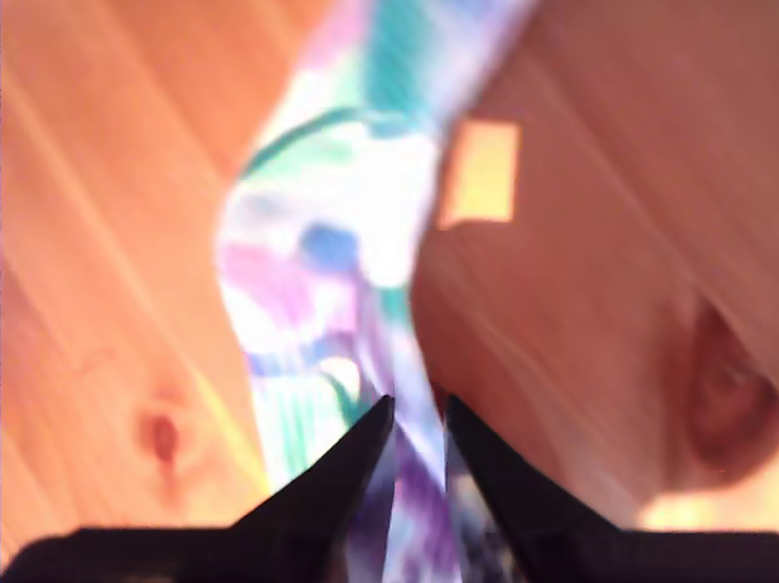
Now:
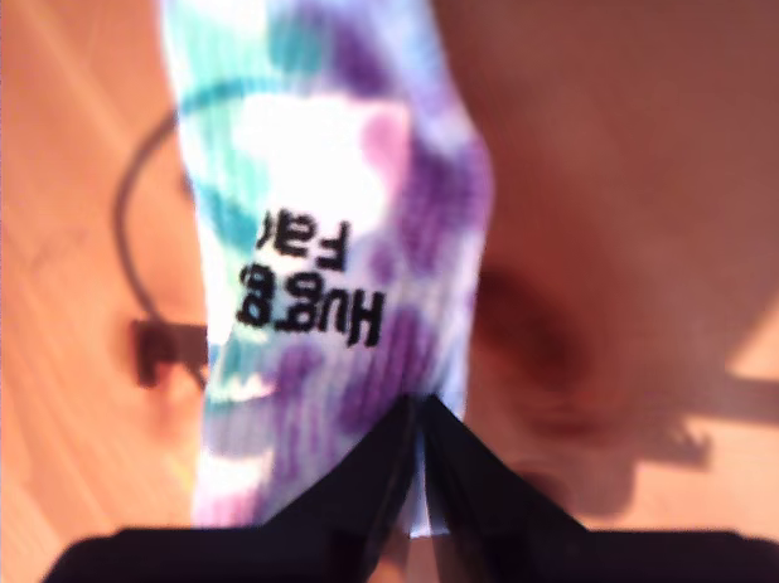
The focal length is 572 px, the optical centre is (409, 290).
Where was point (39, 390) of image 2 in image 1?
[84, 468]
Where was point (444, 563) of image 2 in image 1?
on the gripper
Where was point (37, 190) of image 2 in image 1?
[80, 321]
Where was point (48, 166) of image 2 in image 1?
[87, 304]
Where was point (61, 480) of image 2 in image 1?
hidden
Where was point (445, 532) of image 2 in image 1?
on the gripper
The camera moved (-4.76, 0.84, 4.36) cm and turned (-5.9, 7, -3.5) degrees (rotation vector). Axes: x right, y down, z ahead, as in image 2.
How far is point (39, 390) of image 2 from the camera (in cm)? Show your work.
In image 1: (84, 468)
Lens distortion: small
Without the rotation = (84, 468) rotated by (5.9, -7, 3.5) degrees = (-15, 394)
Parallax in x = -15 - 39 = -54 px
Pixels from centre = -15 - 409 = -424 px
Depth = (focal length * move right - pixels from centre * move ahead) / parallax = (572 * (-4.76) - (-424) * 4.36) / (-54) = (-2722.72 - (-1848.64)) / (-54) = -874.08 / (-54) = 16.2 cm
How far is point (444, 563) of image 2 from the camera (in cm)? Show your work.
In image 1: it moves with the camera, so can't triangulate
Depth by eye ~ 10.3 cm
